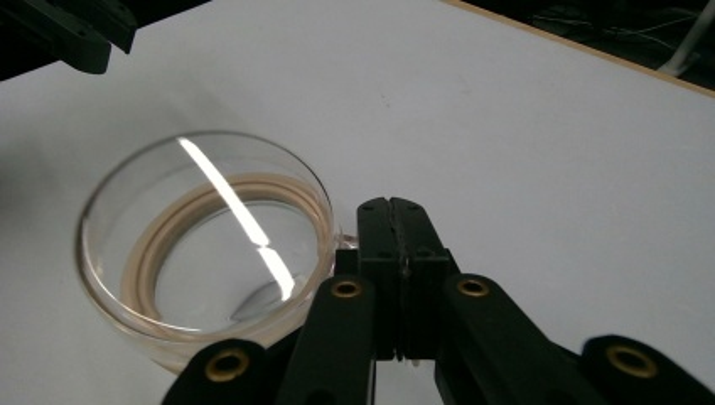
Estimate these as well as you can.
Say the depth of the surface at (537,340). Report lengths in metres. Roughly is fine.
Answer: 0.06 m
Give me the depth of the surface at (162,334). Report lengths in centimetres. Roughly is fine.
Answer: 11 cm
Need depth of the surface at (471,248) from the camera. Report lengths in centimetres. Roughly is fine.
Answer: 23 cm
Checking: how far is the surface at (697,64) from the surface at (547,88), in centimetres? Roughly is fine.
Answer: 160 cm
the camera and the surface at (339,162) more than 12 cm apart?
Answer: yes
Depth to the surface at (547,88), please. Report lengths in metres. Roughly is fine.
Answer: 0.32 m
